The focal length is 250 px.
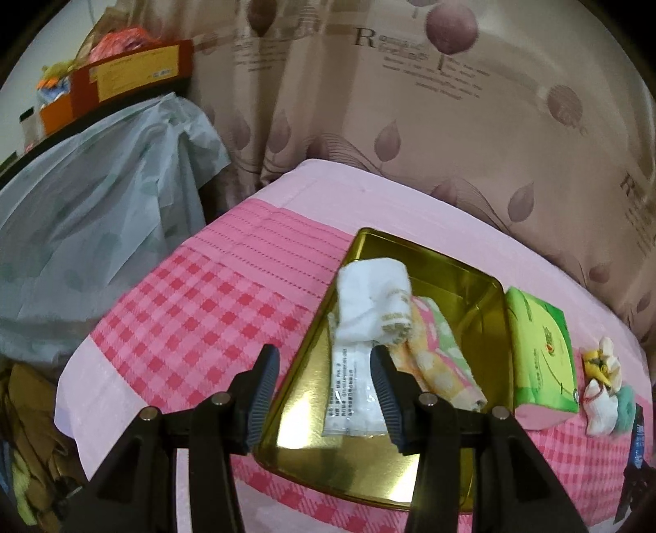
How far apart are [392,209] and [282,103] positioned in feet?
0.88

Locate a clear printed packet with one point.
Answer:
(352, 394)

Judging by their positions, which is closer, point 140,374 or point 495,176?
point 140,374

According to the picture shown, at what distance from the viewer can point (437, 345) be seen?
0.602 feet

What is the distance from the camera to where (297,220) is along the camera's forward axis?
0.32 m

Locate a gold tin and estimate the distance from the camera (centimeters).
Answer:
(484, 287), 23.3 centimeters

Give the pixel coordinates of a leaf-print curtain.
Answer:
[410,123]

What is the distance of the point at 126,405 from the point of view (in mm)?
140

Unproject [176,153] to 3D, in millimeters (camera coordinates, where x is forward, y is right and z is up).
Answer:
(490, -371, 321)

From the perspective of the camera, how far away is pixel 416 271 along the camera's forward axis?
26.3 centimetres

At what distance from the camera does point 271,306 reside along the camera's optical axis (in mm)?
229

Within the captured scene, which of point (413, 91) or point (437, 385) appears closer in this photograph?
point (437, 385)

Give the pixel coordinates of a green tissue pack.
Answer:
(541, 353)

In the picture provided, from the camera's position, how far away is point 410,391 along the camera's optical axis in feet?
0.27

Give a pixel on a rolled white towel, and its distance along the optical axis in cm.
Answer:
(373, 304), 18.0 cm

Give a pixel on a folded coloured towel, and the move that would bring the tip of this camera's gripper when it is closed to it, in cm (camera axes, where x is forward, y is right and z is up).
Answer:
(438, 353), offset (4.3, 8.9, -2.1)

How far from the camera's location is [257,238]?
0.29m

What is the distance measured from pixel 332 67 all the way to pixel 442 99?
0.683 ft

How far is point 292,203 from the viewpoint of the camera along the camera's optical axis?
1.146 ft

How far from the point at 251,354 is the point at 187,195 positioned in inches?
24.89

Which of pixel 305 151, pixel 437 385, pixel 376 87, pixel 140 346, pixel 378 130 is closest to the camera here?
pixel 437 385

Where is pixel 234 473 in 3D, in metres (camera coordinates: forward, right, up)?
(0.128, -0.062, -0.134)

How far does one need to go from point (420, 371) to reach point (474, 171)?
0.38 metres
